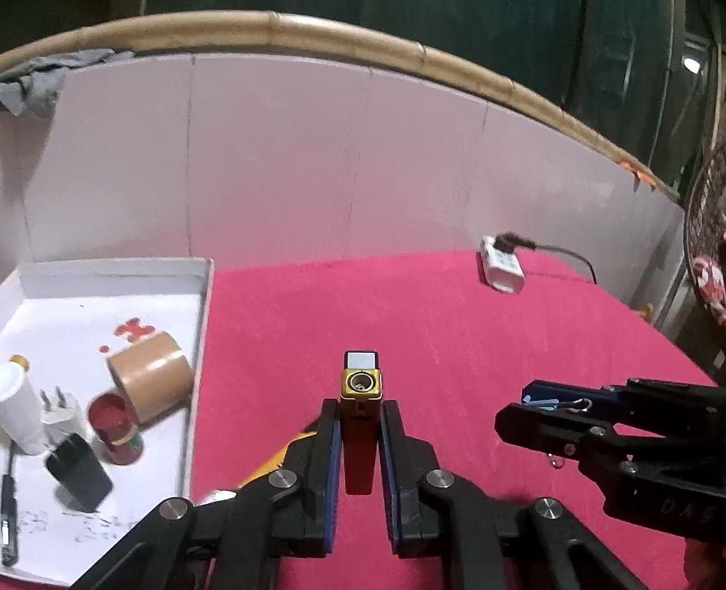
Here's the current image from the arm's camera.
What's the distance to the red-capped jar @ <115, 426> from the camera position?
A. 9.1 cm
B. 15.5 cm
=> B.
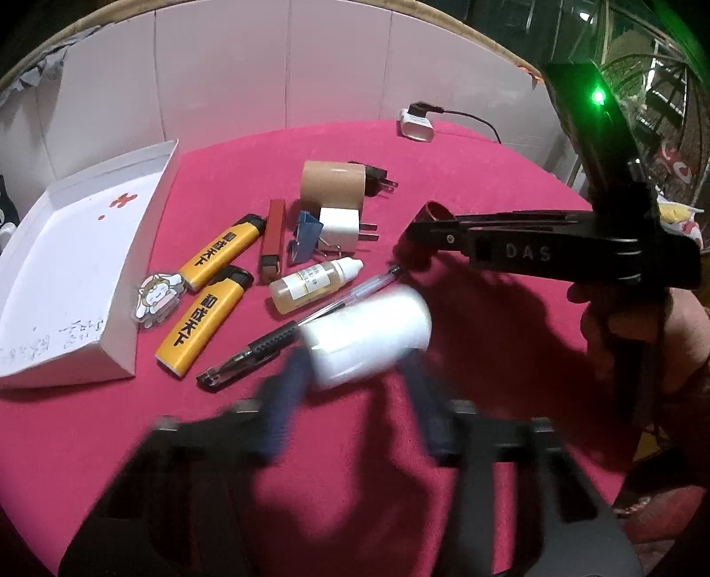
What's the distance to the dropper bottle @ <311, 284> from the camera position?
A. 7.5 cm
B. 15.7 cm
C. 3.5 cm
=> B.
